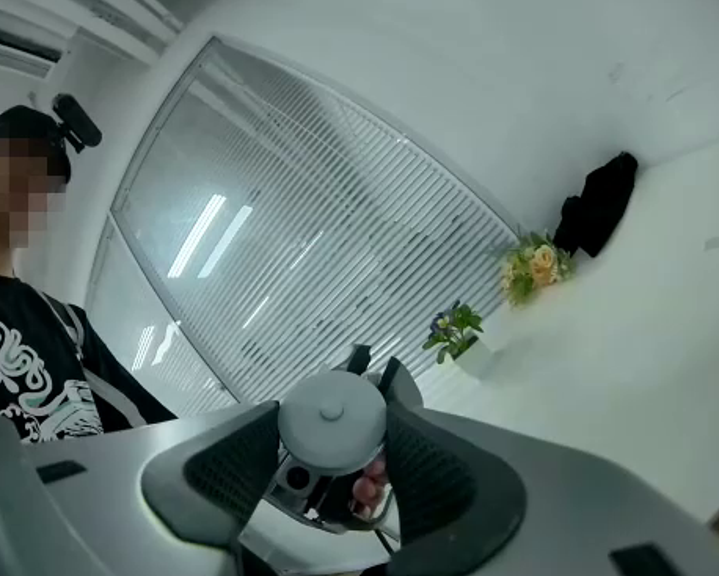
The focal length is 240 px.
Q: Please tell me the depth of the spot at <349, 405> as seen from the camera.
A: 0.092 meters
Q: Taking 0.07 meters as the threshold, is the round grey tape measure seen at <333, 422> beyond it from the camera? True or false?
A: true
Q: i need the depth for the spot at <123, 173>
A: 0.826 meters
